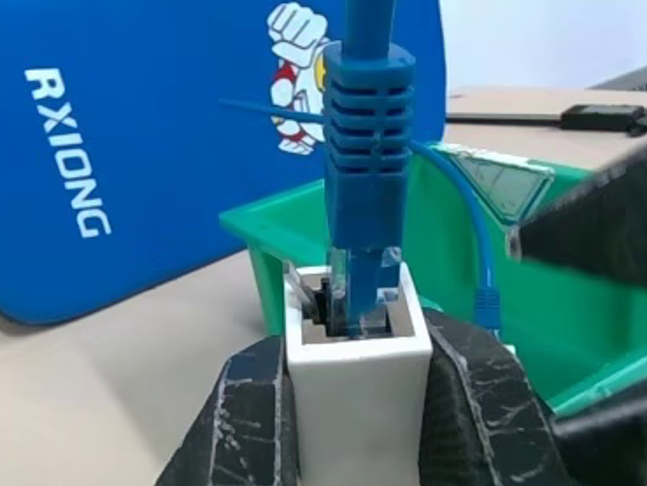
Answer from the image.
Could you estimate how far the spot at (484, 381) is from the camera? around 7.3 cm
What distance separates the white coupler at (356, 399) from the camera? around 8.3 cm
What's the depth to the spot at (481, 432)? around 6.5 cm
Could you check which is nearer to the camera, the spot at (56, 439) or the spot at (341, 148)? the spot at (341, 148)
Depth reading at the spot at (114, 328)? around 37.2 cm
Which is the closer of the two, the spot at (14, 13) or the spot at (142, 465)? the spot at (142, 465)
How long would a straight line from the spot at (56, 439) to the white coupler at (356, 399) be? around 24.1 cm
